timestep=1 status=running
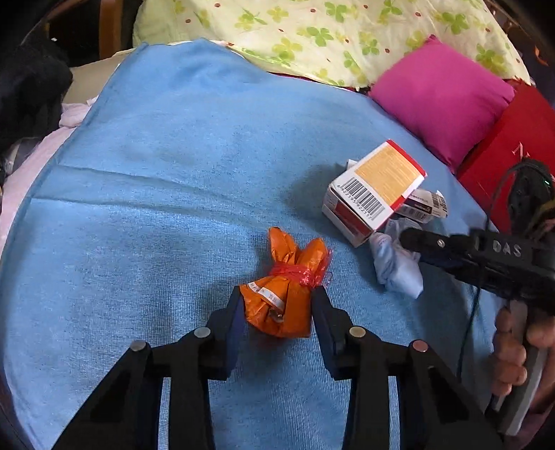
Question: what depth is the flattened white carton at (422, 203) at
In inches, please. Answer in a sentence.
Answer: The distance between the camera and the flattened white carton at (422, 203) comes out to 7.3 inches.

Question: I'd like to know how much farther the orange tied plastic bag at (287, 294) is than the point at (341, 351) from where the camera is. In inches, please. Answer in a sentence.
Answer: With the point at (341, 351) set to zero depth, the orange tied plastic bag at (287, 294) sits at 1.9 inches.

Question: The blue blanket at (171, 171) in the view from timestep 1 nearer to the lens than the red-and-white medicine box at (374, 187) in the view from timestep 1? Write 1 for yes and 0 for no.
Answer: 0

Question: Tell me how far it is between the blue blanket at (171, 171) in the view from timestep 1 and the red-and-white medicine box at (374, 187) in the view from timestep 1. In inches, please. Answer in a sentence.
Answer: The blue blanket at (171, 171) in the view from timestep 1 and the red-and-white medicine box at (374, 187) in the view from timestep 1 sit about 7.0 inches from each other.

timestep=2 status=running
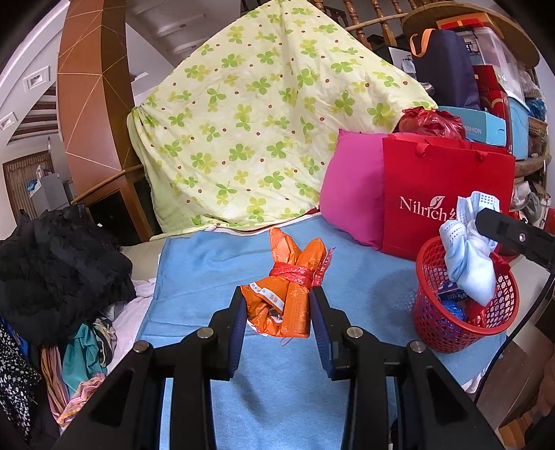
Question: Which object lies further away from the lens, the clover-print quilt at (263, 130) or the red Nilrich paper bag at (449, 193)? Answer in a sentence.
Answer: Measured from the camera, the farther of the clover-print quilt at (263, 130) and the red Nilrich paper bag at (449, 193) is the clover-print quilt.

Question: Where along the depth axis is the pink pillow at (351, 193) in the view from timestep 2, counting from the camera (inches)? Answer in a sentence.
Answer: Looking through the camera, the pink pillow at (351, 193) in the view from timestep 2 is about 25.1 inches away.

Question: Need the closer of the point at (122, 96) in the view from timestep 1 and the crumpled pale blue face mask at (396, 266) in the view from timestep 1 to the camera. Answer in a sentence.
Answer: Looking at the point at (122, 96) in the view from timestep 1 and the crumpled pale blue face mask at (396, 266) in the view from timestep 1, the camera sits closer to the crumpled pale blue face mask at (396, 266) in the view from timestep 1.

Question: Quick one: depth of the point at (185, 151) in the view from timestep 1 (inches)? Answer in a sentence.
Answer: Looking through the camera, the point at (185, 151) in the view from timestep 1 is about 8.1 inches away.

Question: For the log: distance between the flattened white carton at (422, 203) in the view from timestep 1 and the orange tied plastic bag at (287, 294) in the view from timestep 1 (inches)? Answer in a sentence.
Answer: The distance separating the flattened white carton at (422, 203) in the view from timestep 1 and the orange tied plastic bag at (287, 294) in the view from timestep 1 is roughly 6.8 inches.

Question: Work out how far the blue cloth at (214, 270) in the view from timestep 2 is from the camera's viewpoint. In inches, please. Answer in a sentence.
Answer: The z-distance from the camera to the blue cloth at (214, 270) in the view from timestep 2 is 27.7 inches.

